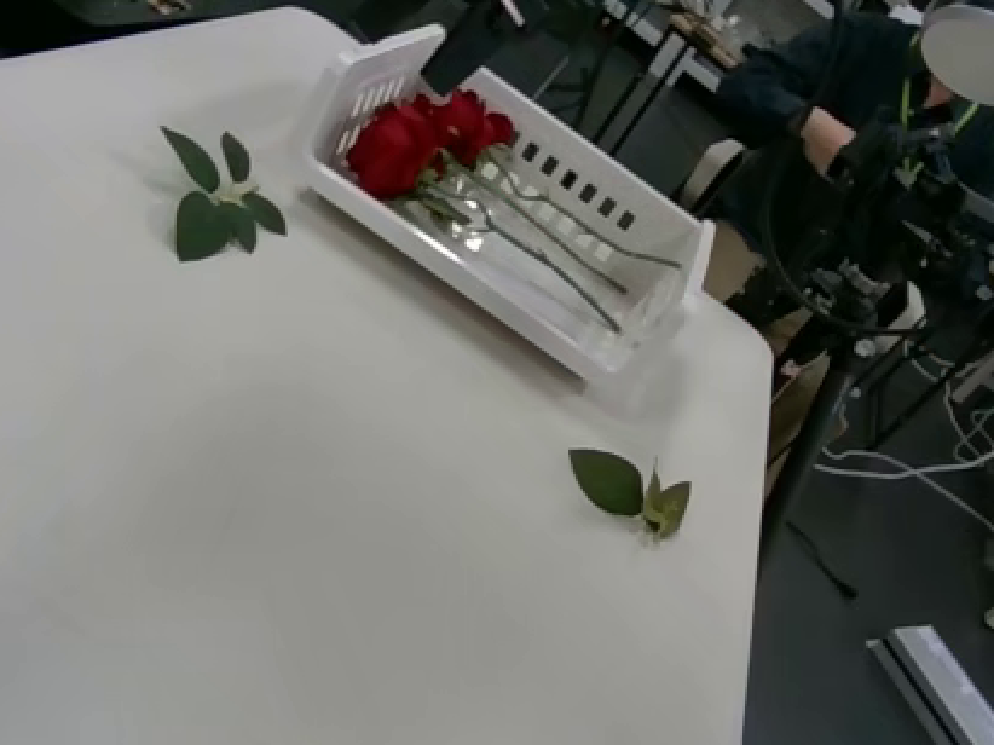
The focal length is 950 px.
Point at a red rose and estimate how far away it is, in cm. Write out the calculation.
Location: (395, 151)
Edge pixels: (371, 119), (424, 172)
Size in the image = sqrt((424 - 371)^2 + (172 - 119)^2) = 75 px
Actual size ≈ 7.0 cm
Distance from the camera = focal length * actual size / size in the image = 950 * 7.0 / 75 = 88.7 cm
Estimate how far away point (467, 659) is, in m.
0.55
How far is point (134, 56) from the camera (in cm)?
85.3
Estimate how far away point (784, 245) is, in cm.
127.7
